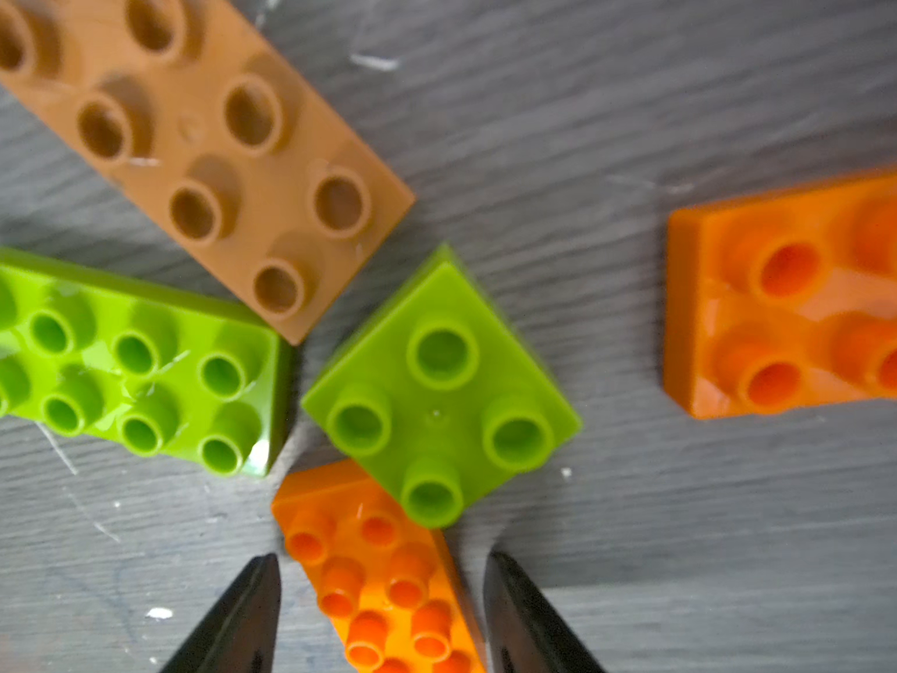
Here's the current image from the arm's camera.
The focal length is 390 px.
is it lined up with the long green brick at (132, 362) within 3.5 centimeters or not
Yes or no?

no

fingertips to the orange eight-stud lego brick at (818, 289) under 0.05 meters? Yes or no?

no

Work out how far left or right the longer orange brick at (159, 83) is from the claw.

0.035 meters to the left

